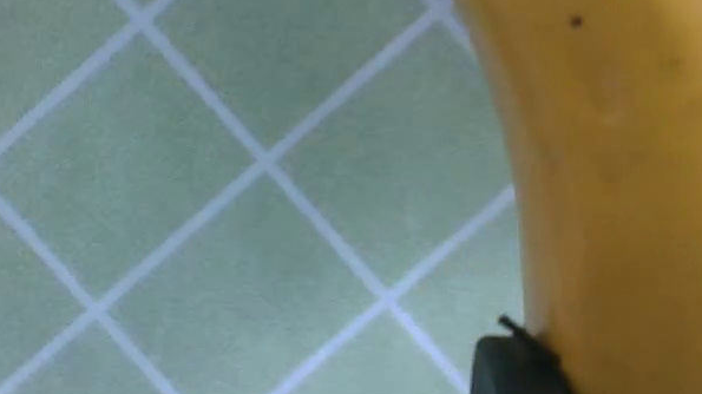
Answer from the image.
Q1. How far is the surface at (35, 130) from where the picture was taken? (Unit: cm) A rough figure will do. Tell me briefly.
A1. Its depth is about 22 centimetres.

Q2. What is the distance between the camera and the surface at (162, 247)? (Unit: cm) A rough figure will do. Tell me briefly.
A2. Somewhere near 23 centimetres.

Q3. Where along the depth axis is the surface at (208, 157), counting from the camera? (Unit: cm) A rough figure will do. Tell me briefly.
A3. Roughly 22 centimetres from the viewpoint.

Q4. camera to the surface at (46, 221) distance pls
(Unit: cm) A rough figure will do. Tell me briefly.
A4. Estimated at 22 centimetres.

